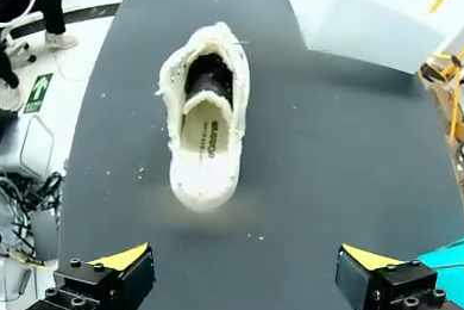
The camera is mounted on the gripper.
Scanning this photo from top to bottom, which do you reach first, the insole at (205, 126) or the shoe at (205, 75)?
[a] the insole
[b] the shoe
b
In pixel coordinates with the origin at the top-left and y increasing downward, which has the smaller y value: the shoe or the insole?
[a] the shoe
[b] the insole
a
